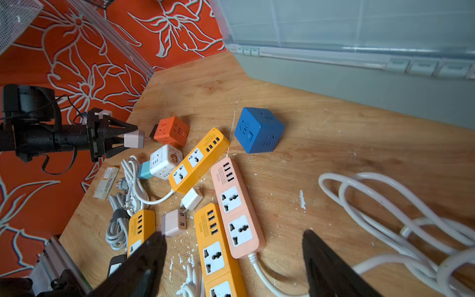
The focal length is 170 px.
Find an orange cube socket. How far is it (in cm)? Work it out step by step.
Pixel: (171, 131)
Edge pixels: (157, 126), (187, 136)
Size in the image = √((187 − 157)² + (136 − 126)²) = 32 px
Physical size ≈ 8.3 cm
Depth = focal length × physical size ÷ size in the image = 170 × 8.3 ÷ 32 = 44.1 cm
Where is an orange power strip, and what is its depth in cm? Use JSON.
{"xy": [218, 251], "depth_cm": 25.9}
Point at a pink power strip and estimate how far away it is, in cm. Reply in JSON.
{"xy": [235, 206], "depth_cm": 28.0}
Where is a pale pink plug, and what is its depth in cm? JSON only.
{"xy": [134, 139], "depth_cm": 44.5}
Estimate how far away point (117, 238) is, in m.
0.378
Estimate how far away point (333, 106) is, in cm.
30.6
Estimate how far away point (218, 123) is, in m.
0.438
